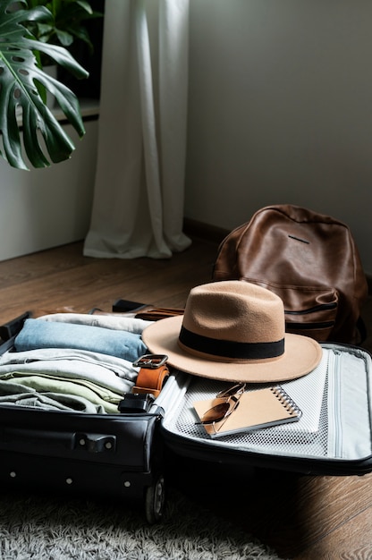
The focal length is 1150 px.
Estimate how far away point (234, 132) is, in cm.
328.8
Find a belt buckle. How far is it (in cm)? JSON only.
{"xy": [151, 361], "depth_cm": 213.6}
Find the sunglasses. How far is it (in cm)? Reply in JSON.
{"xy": [223, 406], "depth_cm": 204.4}
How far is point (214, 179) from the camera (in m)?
3.412
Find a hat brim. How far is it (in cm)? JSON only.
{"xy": [233, 371], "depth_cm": 214.4}
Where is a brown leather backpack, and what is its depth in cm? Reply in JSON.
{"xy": [300, 269], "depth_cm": 262.8}
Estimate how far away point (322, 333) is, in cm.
253.3
